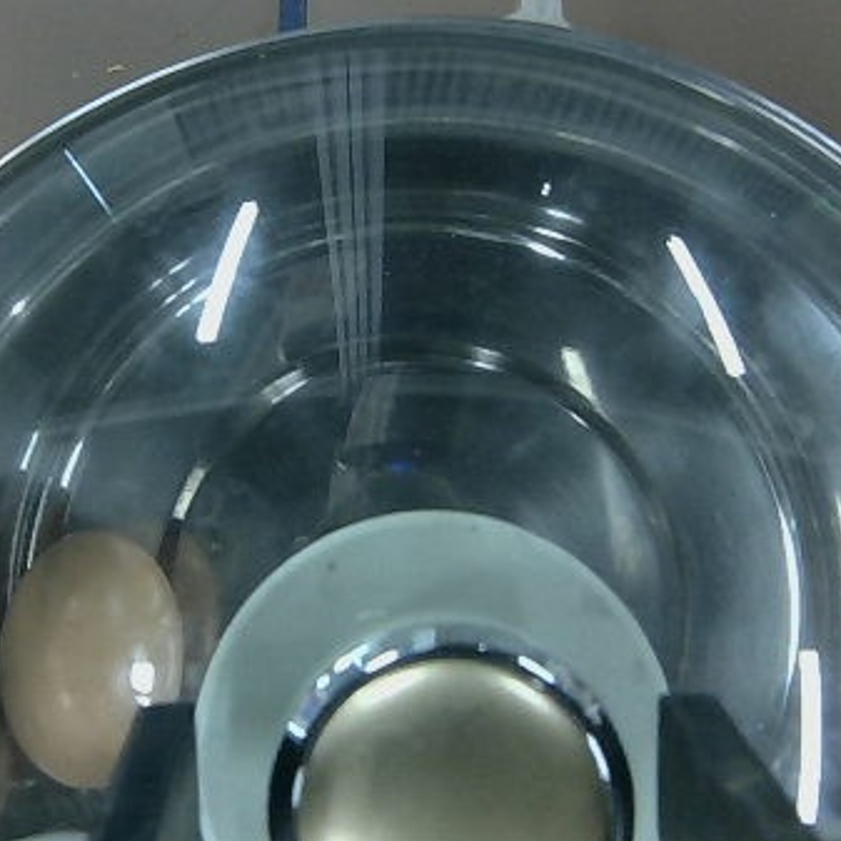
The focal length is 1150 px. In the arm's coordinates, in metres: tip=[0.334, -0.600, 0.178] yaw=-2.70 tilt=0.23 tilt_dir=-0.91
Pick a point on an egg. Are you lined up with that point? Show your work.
Egg: at (91, 642)
Going straight down, the gripper lands at: (425, 762)
Error right in the picture ≈ -0.065 m
Error up in the picture ≈ 0.008 m
Picture right, in the arm's axes = (cos(yaw), sin(yaw)) = (cos(-2.70), sin(-2.70)) = (-0.904, -0.427)
Picture up, in the arm's axes = (-sin(yaw), cos(yaw)) = (0.427, -0.904)
Move = error right × picture right + error up × picture up = -0.065 × (-0.904, -0.427) + 0.008 × (0.427, -0.904) = (0.062, 0.021) m
New position = tip + move = (0.334, -0.600) + (0.062, 0.021) = (0.396, -0.579) m
Length of the move = √(0.062² + 0.021²) = 0.065 m
Lined up (within 0.02 m)? 0.065 ≥ 0.02, so no
